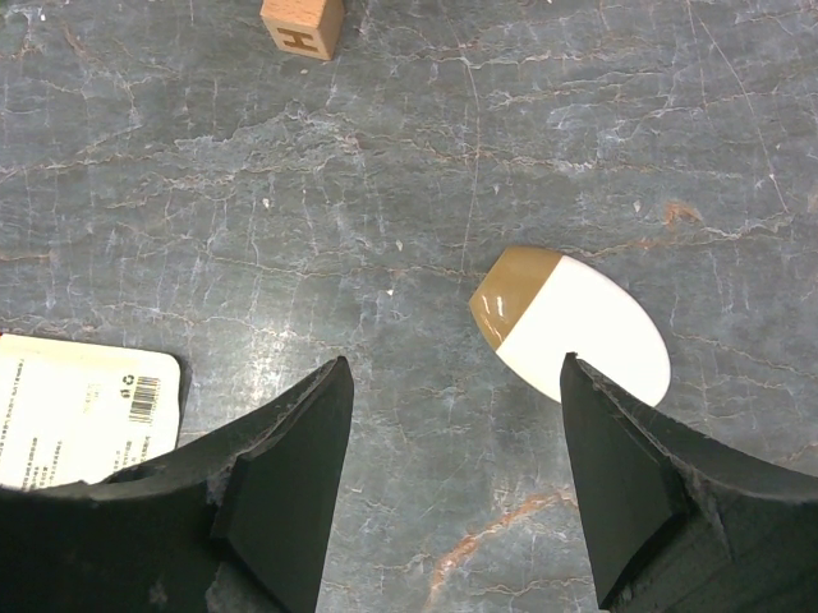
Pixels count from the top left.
the sponge side relative to gripper (left/right): right
the sponge depth along approach from fingertips (inches): 2.8
